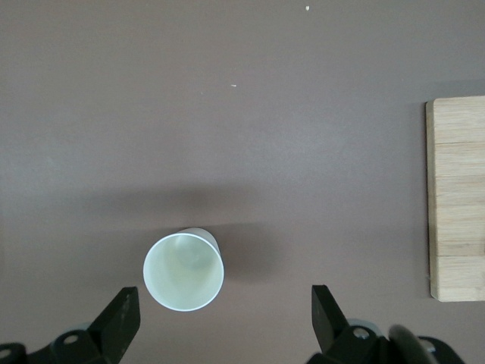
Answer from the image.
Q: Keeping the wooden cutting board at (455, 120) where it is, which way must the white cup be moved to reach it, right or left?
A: right
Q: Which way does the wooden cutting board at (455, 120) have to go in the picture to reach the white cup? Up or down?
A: down
